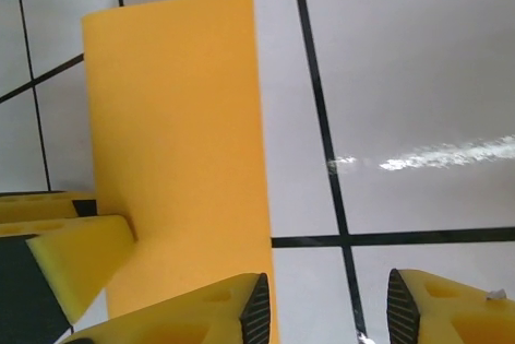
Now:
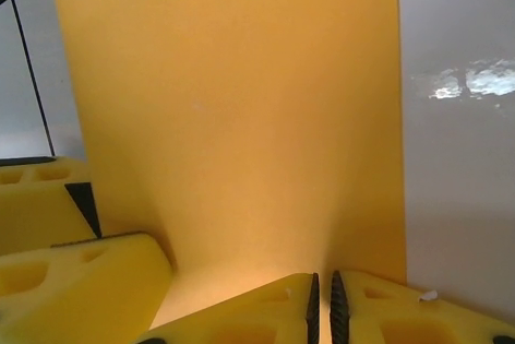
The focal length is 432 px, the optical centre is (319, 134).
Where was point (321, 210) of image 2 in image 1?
[225, 191]
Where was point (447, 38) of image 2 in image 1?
[274, 101]
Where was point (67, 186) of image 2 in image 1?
[72, 200]
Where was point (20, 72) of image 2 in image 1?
[30, 139]
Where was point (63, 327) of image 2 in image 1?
[82, 256]
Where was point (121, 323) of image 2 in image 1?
[111, 267]
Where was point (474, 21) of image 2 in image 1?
[283, 93]
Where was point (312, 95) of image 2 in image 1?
[220, 131]
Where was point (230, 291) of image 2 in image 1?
[177, 254]
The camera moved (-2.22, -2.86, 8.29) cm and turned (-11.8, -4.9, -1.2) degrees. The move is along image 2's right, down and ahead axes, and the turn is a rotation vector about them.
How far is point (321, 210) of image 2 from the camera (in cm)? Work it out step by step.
In image 1: (225, 191)
Lens distortion: small
Without the rotation = (225, 191) rotated by (11.8, 4.9, 1.2) degrees = (263, 100)
Shift in y = 100 − 210 = -110 px
Pixels from centre = 100 − 134 = -34 px
Depth = (focal length × move down − pixels from centre × move ahead) ÷ shift = (432 × (-2.86) − (-34) × 8.29) ÷ (-110) = (-1235.52 − (-281.86)) ÷ (-110) = -953.66 ÷ (-110) = 8.7 cm
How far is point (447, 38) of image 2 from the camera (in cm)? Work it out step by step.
In image 1: (274, 101)
Lens distortion: small
Without the rotation = (274, 101) rotated by (11.8, 4.9, 1.2) degrees = (312, 9)
Shift in x = 312 − 447 = -135 px
Pixels from centre = 312 − 319 = -7 px
Depth = (focal length × move right − pixels from centre × move ahead) ÷ shift = (432 × (-2.22) − (-7) × 8.29) ÷ (-135) = (-959.04 − (-58.03)) ÷ (-135) = -901.01 ÷ (-135) = 6.7 cm
